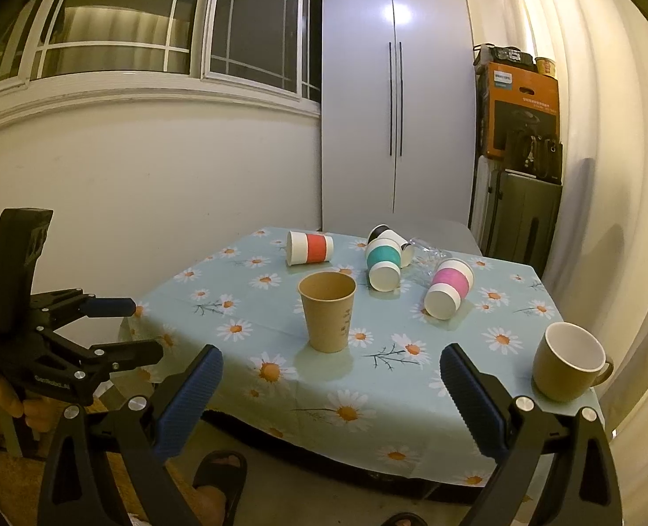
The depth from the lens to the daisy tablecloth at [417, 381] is 27.7 cm.
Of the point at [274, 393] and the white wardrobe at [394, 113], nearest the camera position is the point at [274, 393].
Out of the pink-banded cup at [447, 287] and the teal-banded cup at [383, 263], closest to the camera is the pink-banded cup.
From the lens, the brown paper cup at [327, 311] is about 29.6 cm away.
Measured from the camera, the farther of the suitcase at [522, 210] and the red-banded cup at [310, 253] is the suitcase.
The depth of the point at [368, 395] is 26.5 cm.
